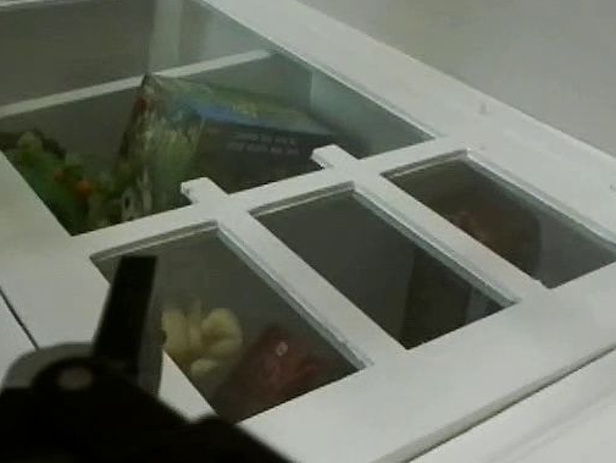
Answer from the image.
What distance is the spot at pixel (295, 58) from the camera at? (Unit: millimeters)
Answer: approx. 1046 millimeters
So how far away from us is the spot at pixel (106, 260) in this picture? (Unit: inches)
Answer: approx. 25.3 inches
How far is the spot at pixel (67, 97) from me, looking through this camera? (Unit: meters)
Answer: approx. 0.940 meters
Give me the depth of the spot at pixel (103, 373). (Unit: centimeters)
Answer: approx. 11.8 centimeters
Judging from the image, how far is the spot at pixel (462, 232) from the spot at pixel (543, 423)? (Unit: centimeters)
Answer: approx. 24.2 centimeters
